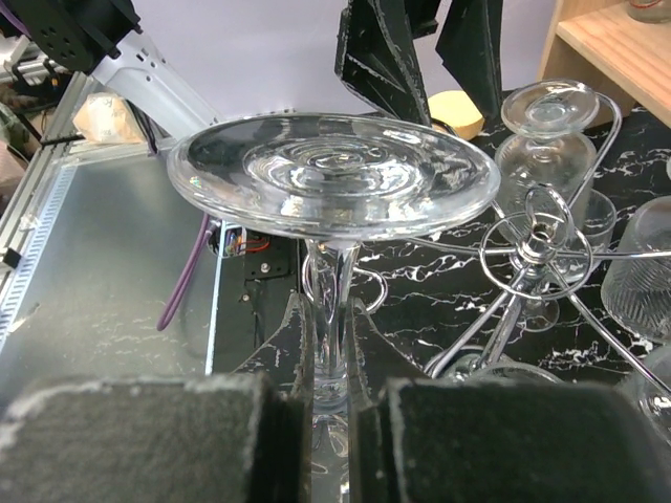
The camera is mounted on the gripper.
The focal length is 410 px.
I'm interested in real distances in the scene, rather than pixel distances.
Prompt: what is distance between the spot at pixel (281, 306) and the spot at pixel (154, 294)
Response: Looks like 210 mm.

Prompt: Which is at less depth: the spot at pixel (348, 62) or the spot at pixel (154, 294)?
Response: The spot at pixel (348, 62), it seems.

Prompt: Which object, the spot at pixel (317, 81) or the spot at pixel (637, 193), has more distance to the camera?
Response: I think the spot at pixel (317, 81).

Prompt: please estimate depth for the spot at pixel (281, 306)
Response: Approximately 592 mm.

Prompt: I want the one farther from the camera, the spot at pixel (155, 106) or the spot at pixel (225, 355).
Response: The spot at pixel (225, 355), I'd say.

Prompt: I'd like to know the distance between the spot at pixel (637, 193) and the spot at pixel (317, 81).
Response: Roughly 586 mm.

